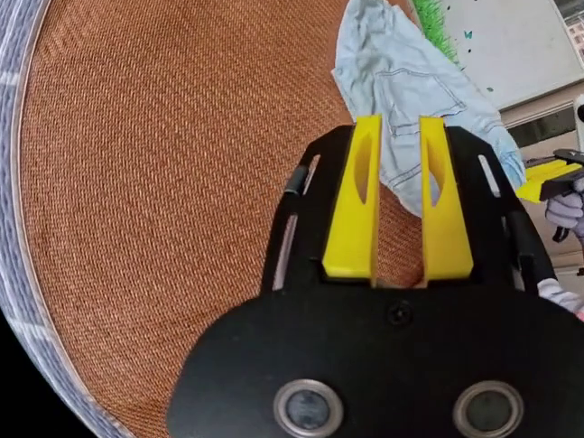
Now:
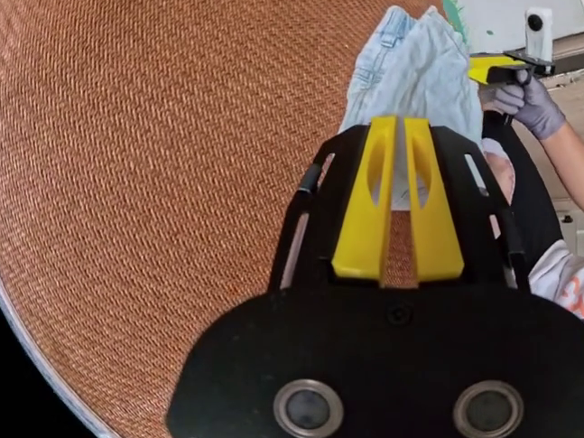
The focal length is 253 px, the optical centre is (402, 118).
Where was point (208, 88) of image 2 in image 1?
[225, 92]
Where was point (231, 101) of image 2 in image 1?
[239, 103]
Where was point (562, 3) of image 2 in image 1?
[557, 55]
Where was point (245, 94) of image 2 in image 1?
[249, 101]
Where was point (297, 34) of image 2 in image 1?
[292, 68]
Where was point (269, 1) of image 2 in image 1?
[274, 43]
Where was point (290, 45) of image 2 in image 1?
[286, 75]
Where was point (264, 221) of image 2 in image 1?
[246, 191]
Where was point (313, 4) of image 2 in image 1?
[307, 49]
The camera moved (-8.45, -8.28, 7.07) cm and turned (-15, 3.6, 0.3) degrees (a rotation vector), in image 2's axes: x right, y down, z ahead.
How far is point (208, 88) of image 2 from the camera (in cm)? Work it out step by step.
Match in image 1: (225, 92)
Lens distortion: too large to triangulate
Depth ≈ 19.9 cm
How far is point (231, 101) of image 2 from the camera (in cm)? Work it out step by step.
Match in image 1: (239, 103)
Lens distortion: too large to triangulate
Depth ≈ 21.6 cm
